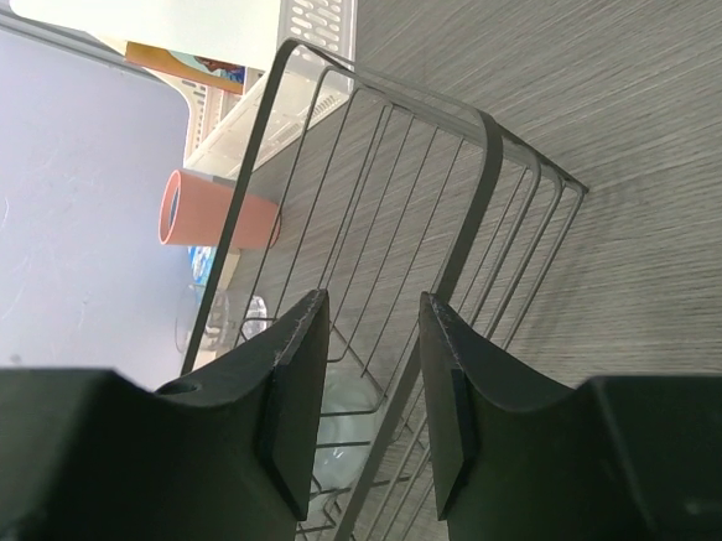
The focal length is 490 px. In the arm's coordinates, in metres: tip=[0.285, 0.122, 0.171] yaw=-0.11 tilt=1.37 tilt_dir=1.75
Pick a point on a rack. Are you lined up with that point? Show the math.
Rack: at (408, 194)
Going straight down, the gripper lands at: (634, 344)
Offset right in the image ≈ -0.163 m
Offset up in the image ≈ 0.141 m
Image right, in the arm's axes = (cos(yaw), sin(yaw)) = (cos(-0.11), sin(-0.11)) = (0.994, -0.110)
Image up, in the arm's axes = (-sin(yaw), cos(yaw)) = (0.110, 0.994)
Move = offset right × image right + offset up × image up = -0.163 × (0.994, -0.110) + 0.141 × (0.110, 0.994) = (-0.147, 0.158) m
Target = tip + move = (0.285, 0.122) + (-0.147, 0.158) = (0.138, 0.280) m
Distance to move = √((-0.147)² + 0.158²) = 0.216 m
Lined up (within 0.02 m)? 0.216 ≥ 0.02, so no
